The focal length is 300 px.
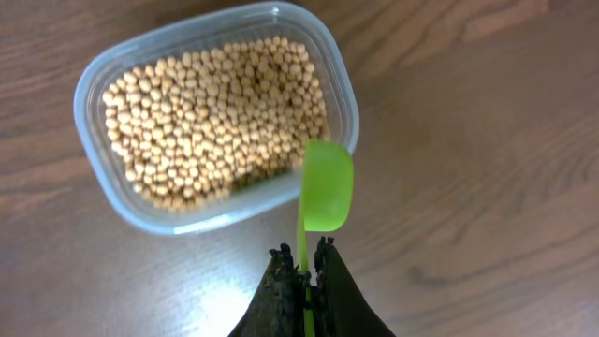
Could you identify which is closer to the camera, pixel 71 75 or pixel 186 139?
pixel 186 139

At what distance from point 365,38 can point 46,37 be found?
25.5cm

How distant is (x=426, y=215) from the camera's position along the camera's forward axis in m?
0.292

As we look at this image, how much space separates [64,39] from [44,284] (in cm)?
18.9

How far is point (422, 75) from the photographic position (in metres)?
0.284

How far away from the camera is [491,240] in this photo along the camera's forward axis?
1.007ft

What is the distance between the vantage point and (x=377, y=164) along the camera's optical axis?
0.280 metres

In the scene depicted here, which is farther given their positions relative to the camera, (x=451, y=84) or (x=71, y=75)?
(x=451, y=84)

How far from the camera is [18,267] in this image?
0.231 metres

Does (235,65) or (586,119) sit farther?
(586,119)

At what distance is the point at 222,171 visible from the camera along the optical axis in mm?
209

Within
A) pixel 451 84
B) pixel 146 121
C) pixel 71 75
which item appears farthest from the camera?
pixel 451 84

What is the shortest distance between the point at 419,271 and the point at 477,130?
0.149m

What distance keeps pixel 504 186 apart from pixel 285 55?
25.7 centimetres

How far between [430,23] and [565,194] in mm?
233

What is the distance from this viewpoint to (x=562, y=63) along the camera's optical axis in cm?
31.1

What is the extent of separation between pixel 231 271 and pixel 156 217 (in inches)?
4.02

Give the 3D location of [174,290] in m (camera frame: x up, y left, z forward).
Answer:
(-0.104, 0.102, 0.253)

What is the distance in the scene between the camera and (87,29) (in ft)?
0.757

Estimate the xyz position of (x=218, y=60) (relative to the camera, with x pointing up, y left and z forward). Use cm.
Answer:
(7.0, 5.1, 19.9)

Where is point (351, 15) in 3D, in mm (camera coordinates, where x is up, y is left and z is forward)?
(135, -49, 269)

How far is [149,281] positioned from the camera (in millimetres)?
249

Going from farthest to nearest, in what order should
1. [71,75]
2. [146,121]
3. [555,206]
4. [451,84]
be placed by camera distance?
[555,206]
[451,84]
[71,75]
[146,121]
